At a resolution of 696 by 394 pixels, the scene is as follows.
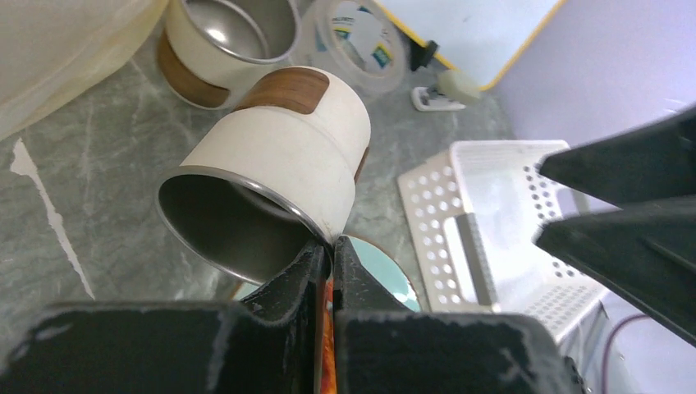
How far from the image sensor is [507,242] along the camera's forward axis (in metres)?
0.488

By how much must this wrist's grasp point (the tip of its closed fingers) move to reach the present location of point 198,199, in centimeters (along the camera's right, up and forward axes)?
(-6.2, 1.7, 1.4)

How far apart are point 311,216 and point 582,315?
1.329 ft

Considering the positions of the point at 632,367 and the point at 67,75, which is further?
the point at 632,367

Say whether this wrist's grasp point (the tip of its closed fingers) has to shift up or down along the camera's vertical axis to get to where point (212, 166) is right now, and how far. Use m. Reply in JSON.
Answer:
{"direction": "up", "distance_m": 0.029}

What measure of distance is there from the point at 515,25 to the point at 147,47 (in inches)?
16.98

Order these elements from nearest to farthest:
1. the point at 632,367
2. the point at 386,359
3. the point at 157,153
the point at 386,359 → the point at 157,153 → the point at 632,367

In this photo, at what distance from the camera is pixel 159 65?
0.251 m

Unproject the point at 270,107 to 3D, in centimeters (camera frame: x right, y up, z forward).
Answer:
(-3.1, 3.7, 14.3)

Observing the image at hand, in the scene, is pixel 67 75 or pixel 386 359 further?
pixel 67 75

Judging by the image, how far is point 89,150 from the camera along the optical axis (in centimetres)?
21.7

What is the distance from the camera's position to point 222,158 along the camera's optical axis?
12.1 centimetres

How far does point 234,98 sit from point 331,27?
0.113 metres

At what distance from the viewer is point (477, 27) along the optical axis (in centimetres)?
44.4

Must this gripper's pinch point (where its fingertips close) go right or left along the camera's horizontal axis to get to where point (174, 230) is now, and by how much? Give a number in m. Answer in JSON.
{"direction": "left", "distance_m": 0.070}

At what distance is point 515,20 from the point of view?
1.480 ft

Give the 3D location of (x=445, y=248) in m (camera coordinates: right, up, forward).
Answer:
(0.093, -0.047, 0.337)

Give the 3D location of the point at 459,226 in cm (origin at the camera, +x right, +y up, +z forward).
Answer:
(9.8, -2.3, 31.0)

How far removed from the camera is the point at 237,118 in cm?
13.7

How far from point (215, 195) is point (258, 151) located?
0.058m

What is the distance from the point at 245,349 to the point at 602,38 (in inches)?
26.19

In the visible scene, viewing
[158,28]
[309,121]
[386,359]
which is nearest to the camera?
[386,359]

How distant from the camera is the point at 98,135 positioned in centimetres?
22.2

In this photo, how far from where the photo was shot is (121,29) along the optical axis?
17.4cm

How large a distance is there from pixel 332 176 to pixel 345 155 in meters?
0.016

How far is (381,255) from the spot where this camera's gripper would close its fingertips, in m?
0.172

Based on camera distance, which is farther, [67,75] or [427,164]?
[427,164]
